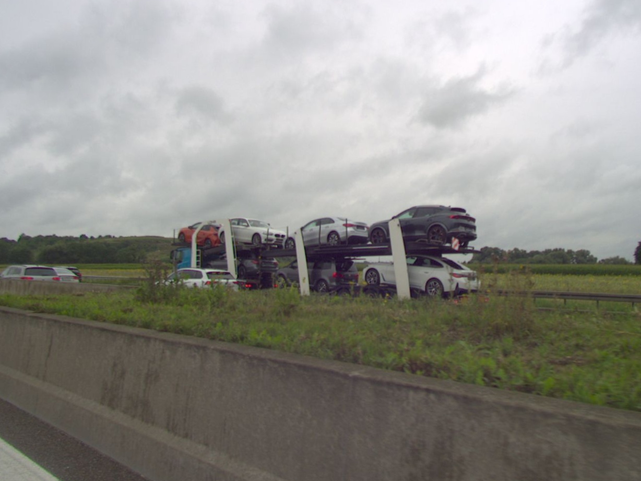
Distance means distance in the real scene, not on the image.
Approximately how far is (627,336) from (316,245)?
18.9 meters

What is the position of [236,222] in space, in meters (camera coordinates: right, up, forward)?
(-4.10, 0.85, 25.87)

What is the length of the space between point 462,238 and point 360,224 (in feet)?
15.7

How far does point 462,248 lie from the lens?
17.1 meters

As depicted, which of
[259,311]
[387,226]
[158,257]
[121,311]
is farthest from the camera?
[387,226]

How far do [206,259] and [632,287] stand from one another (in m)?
40.9

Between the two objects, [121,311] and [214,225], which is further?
[214,225]

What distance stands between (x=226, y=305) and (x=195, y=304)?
34.4 inches

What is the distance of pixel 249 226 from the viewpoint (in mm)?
25841

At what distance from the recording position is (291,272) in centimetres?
2326

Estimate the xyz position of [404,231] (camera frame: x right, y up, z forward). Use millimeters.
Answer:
(3018, 337, 18610)

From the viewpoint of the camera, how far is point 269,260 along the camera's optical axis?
2543cm

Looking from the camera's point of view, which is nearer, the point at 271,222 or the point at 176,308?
the point at 176,308

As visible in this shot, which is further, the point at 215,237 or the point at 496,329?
the point at 215,237

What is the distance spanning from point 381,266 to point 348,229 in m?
2.28

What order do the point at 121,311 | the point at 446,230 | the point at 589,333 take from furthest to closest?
1. the point at 446,230
2. the point at 121,311
3. the point at 589,333

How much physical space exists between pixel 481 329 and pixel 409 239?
14.4 metres

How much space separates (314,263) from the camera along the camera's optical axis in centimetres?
2188

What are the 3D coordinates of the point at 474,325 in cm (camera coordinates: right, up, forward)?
(132, -71, 438)

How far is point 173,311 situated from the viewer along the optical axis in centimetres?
658

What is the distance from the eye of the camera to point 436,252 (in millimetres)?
20174

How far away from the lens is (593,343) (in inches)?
133

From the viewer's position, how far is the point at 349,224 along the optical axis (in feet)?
70.2
